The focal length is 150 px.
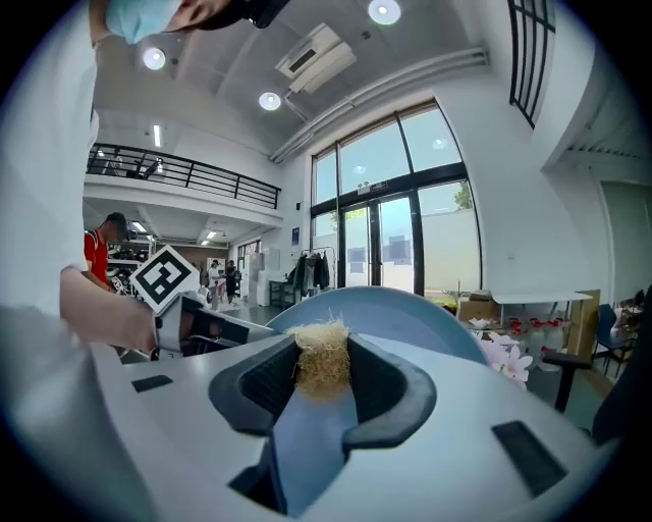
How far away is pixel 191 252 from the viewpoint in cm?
561.3

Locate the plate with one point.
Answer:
(408, 317)

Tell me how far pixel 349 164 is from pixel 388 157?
958mm

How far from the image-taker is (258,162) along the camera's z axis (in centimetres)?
409.7

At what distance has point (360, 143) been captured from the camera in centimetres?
313.8

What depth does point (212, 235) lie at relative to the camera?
15.098 feet

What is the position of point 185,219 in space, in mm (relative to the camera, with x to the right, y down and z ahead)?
(-4085, -1144, 3606)

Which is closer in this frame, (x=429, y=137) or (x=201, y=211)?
(x=429, y=137)

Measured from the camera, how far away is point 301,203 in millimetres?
3895

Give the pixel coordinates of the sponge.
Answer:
[323,368]

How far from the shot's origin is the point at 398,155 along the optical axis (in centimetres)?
252.5

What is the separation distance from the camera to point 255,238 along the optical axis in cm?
566.0

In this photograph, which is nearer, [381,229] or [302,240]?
[381,229]

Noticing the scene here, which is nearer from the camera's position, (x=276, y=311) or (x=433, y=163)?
(x=433, y=163)

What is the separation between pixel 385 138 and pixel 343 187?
1.456 m

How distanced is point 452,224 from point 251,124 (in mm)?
5785

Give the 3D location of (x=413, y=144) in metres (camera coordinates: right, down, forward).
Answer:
(1.750, -2.214, 2.329)

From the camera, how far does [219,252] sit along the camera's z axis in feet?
20.799

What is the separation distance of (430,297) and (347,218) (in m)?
2.223
